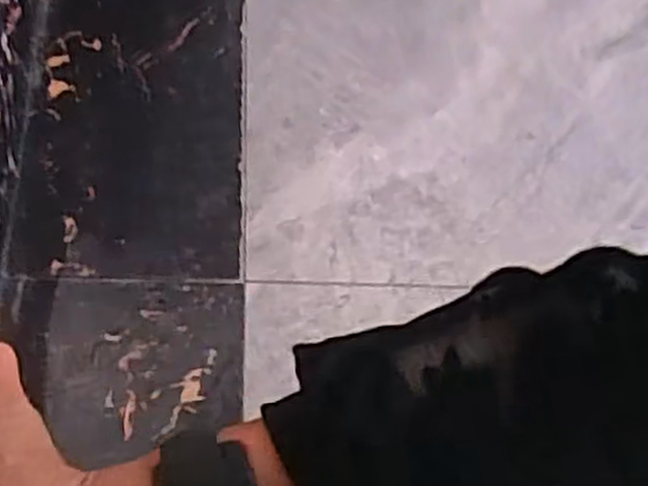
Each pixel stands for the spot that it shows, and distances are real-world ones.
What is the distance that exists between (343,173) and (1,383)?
1.012ft

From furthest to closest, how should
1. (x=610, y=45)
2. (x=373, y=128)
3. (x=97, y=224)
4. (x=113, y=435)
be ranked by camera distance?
1. (x=610, y=45)
2. (x=373, y=128)
3. (x=97, y=224)
4. (x=113, y=435)

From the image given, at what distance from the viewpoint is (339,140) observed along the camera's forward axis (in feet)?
2.035

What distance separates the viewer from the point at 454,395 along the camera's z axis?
12.60 inches

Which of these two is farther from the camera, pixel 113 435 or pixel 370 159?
pixel 370 159

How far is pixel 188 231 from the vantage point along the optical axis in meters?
0.570

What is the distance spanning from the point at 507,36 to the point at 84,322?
1.250 feet

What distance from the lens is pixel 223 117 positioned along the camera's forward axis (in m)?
0.618

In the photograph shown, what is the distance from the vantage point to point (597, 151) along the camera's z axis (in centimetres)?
64.4

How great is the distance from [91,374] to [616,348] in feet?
1.069

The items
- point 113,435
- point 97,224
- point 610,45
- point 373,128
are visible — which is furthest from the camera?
point 610,45

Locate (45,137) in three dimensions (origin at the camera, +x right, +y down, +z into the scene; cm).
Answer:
(-20.0, -7.6, 59.3)

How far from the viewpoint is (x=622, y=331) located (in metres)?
0.308

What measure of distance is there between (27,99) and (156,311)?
0.196 meters

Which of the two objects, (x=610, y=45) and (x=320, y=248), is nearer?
(x=320, y=248)

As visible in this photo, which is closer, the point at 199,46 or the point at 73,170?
the point at 73,170

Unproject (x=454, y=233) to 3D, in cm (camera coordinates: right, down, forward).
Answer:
(8.5, -0.6, 59.8)

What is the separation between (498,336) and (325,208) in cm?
28.2

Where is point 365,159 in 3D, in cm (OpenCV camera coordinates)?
(2.7, -5.9, 61.4)

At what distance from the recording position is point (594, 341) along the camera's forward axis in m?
0.311

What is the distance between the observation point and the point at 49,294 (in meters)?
0.542

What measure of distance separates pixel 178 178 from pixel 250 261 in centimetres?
7.9

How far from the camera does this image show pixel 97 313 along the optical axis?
53.9 cm
